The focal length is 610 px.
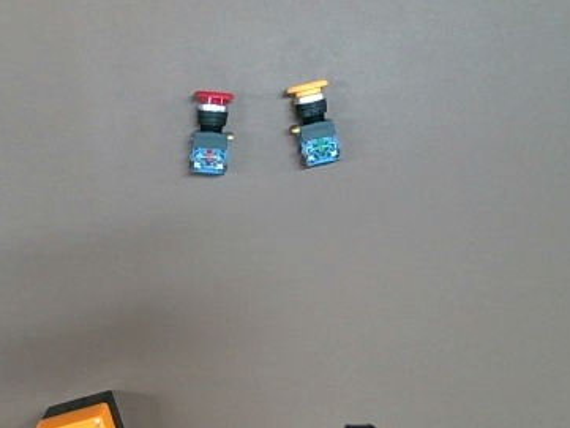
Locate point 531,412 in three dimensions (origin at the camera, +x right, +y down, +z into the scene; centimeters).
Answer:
(25.3, 20.7, 66.8)

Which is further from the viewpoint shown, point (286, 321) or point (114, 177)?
point (286, 321)

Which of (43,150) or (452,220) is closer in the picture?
(43,150)

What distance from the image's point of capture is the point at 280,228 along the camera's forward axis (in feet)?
2.01

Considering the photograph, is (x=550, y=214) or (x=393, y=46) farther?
(x=550, y=214)

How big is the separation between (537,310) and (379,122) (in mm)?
252

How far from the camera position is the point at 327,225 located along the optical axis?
2.030 feet

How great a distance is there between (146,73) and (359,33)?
0.683ft

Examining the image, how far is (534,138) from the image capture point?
0.63 metres

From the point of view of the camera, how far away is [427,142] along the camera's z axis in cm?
62.0

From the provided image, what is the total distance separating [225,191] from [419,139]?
196 millimetres

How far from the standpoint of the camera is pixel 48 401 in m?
0.61

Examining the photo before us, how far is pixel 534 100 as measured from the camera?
62.7cm

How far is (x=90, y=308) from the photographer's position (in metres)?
0.60

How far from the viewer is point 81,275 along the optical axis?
23.40 inches

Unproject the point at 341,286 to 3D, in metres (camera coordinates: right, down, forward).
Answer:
(0.055, 0.073, 0.628)

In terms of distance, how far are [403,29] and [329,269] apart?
0.24 meters

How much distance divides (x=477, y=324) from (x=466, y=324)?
11 millimetres

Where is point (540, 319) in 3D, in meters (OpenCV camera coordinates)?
(0.257, 0.108, 0.656)

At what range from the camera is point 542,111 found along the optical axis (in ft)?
2.07

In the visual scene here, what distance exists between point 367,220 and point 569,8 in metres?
0.28
